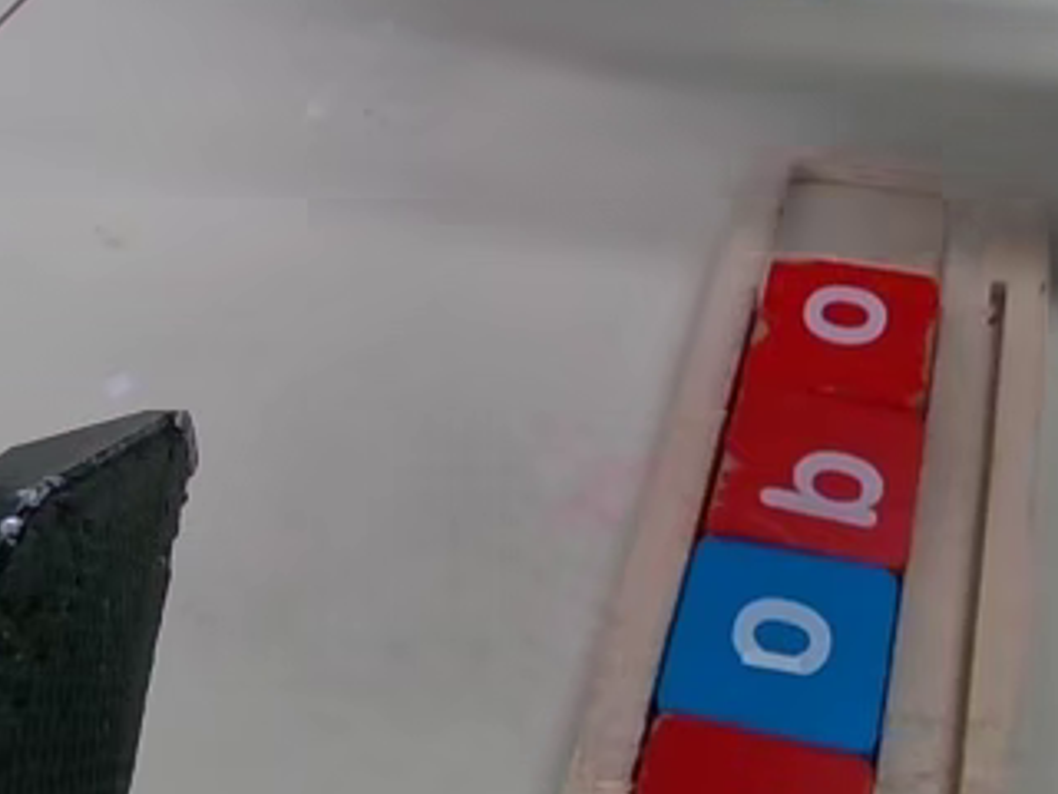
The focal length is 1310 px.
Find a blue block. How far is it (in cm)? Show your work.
Position in the image: (778, 646)
Endpoints: (677, 619), (886, 666)
Apparent size = √((886 − 677)² + (666 − 619)²) = 214 px
Actual size ≈ 3.0 cm
Distance from the camera = focal length × actual size / apparent size = 1310 × 3.0 / 214 = 18.4 cm
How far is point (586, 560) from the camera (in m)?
0.198
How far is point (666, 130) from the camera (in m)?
0.263
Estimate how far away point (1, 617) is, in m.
0.069
